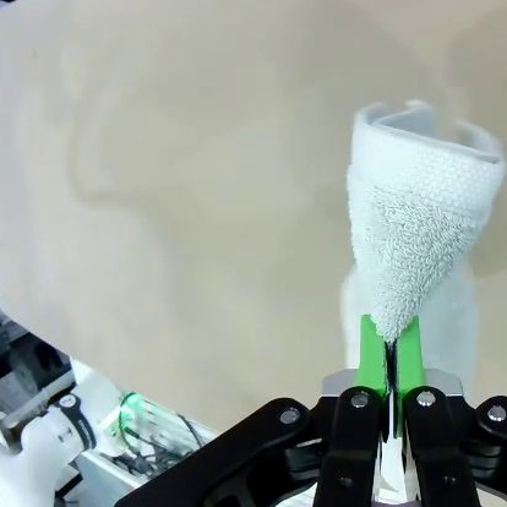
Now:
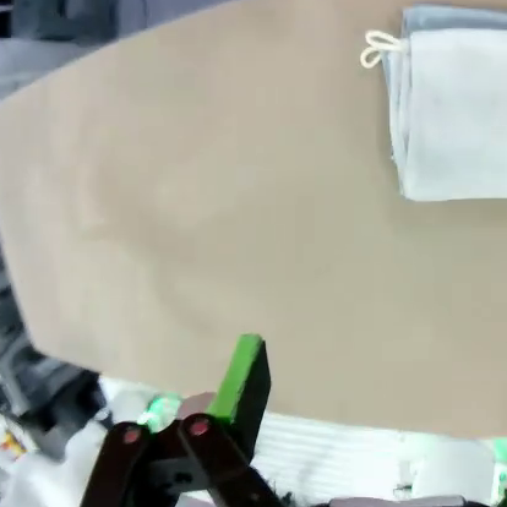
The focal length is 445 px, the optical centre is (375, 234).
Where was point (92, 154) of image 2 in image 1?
[112, 90]
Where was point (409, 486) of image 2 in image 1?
out of view
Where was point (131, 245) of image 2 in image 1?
[144, 221]
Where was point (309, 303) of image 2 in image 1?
hidden
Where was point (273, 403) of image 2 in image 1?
hidden
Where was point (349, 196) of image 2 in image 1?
[490, 229]
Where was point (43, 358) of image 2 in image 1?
hidden
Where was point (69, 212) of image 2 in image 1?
[66, 159]
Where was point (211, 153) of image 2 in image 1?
[294, 123]
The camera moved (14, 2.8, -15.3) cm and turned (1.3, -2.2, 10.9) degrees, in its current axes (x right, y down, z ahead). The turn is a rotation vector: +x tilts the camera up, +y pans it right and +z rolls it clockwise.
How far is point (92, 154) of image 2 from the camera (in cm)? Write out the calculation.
In image 1: (112, 90)
Lens distortion: too large to triangulate
Depth ≈ 61.5 cm
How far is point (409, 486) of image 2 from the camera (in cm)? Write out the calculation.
In image 1: out of view, so can't triangulate
Depth ≈ 75.7 cm
